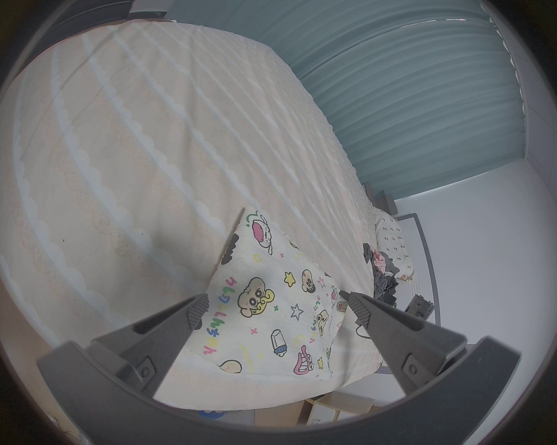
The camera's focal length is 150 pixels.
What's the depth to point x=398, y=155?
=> It's 118.5 cm away.
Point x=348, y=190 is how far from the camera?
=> Close to 75.0 cm.
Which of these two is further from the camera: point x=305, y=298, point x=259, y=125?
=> Point x=259, y=125 is further.
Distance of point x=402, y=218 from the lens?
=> Approximately 136.3 cm.
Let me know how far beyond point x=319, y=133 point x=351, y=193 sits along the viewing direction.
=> Point x=351, y=193 is 13.7 cm farther back.
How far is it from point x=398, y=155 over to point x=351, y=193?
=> roughly 102.5 cm
